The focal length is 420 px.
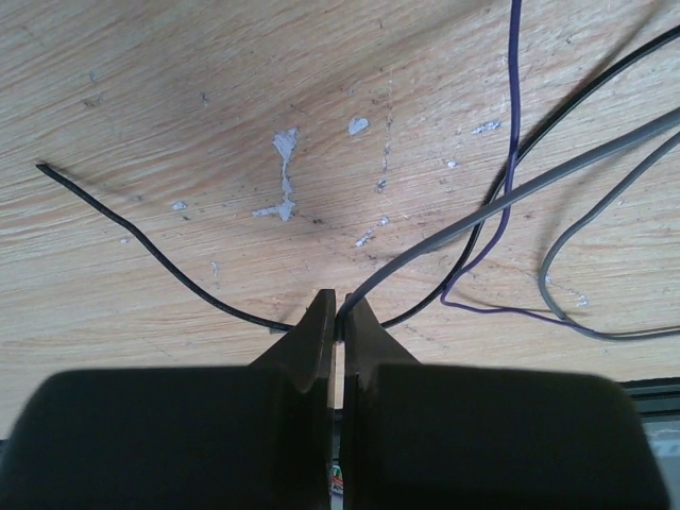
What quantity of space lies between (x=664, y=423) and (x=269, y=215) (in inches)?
11.53

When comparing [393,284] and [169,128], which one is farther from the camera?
[393,284]

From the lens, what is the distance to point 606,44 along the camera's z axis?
106mm

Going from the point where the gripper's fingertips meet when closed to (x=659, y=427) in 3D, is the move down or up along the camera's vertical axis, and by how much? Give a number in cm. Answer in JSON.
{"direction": "down", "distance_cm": 9.7}

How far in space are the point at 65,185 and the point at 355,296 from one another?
0.372 ft

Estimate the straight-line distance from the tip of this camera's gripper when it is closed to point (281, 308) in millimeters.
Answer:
60

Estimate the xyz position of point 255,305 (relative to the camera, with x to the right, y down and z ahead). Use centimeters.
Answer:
(-4.2, 2.4, 20.4)

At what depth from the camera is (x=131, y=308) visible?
21.3cm

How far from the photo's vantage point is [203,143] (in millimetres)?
136

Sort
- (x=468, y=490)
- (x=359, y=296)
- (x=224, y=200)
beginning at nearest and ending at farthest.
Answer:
(x=468, y=490) < (x=359, y=296) < (x=224, y=200)

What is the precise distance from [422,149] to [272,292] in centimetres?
9.9

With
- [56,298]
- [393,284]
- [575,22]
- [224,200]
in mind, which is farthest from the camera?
[56,298]

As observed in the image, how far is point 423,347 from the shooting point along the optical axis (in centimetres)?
22.5

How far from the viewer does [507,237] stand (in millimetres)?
160

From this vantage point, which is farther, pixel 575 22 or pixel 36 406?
pixel 575 22

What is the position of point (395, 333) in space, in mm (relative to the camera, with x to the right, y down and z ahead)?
(28, 40, 216)

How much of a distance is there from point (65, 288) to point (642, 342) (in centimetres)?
29.1

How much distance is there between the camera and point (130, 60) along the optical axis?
11.6 centimetres

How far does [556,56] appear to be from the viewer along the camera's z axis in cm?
10.9

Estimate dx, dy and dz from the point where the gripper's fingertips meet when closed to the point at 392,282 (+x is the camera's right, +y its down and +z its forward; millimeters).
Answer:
(29, -6, 34)

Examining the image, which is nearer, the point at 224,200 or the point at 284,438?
the point at 284,438

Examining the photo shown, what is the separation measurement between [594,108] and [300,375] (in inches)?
4.42

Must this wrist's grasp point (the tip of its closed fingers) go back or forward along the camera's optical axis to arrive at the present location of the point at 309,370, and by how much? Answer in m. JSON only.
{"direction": "back", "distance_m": 0.072}

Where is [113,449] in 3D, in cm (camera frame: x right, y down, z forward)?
(-1.7, 1.4, 3.0)

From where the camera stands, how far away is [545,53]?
0.357 ft

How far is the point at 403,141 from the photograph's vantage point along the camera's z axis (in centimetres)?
13.1

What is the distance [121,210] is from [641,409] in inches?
12.43
